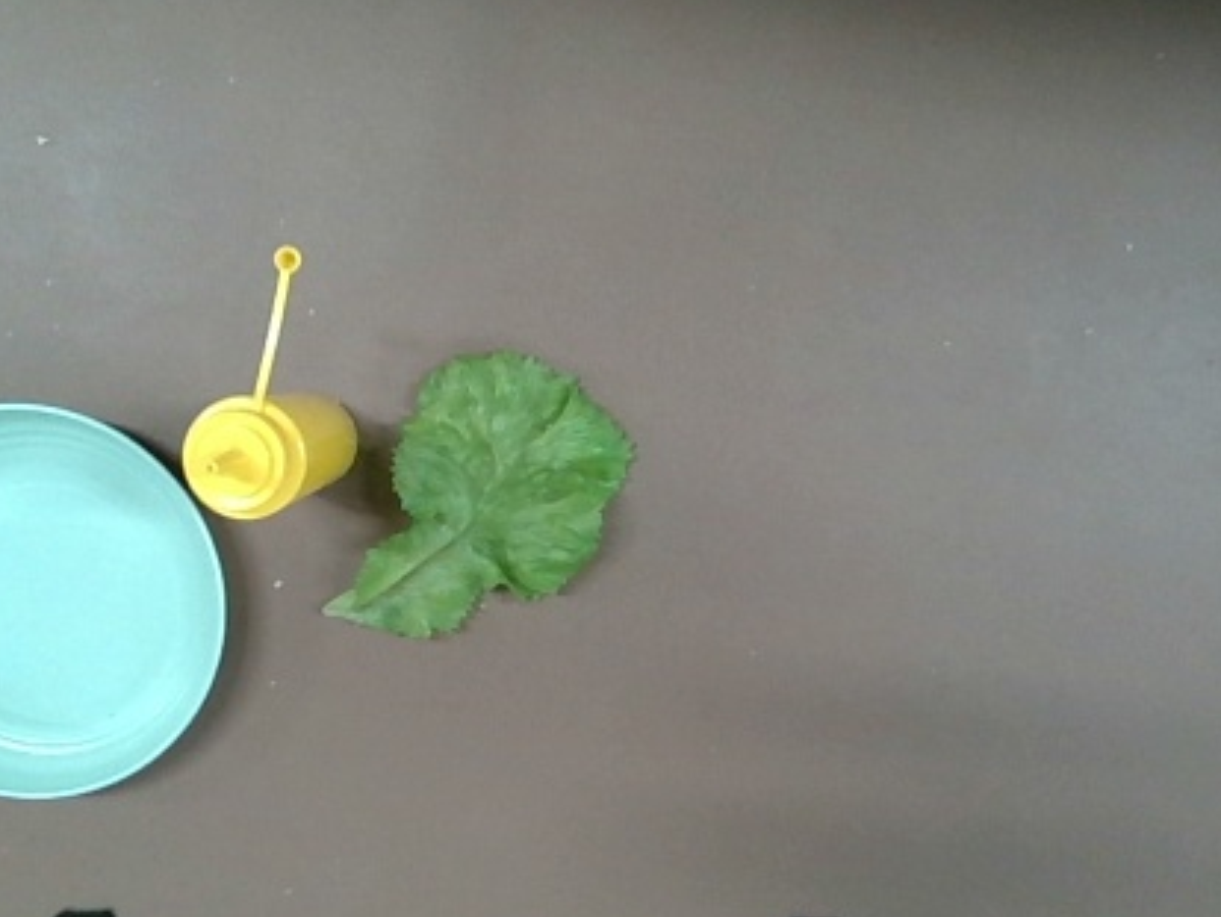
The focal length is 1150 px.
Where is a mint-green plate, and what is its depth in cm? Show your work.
Pixel: (22, 576)
Edges: (23, 405), (23, 797)
Size in the image = 797 - 405 = 392 px
Real size ~ 19.5 cm
Distance = focal length * real size / size in the image = 1150 * 19.5 / 392 = 57.2 cm
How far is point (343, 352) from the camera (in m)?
0.572
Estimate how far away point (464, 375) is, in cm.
56.5
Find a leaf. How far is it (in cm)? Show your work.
Pixel: (508, 458)
Edges: (439, 631), (551, 368)
Size in the image = sqrt((551 - 439)**2 + (631 - 368)**2) = 286 px
Real size ~ 14.3 cm
Distance = focal length * real size / size in the image = 1150 * 14.3 / 286 = 57.5 cm
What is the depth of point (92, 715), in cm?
58.0
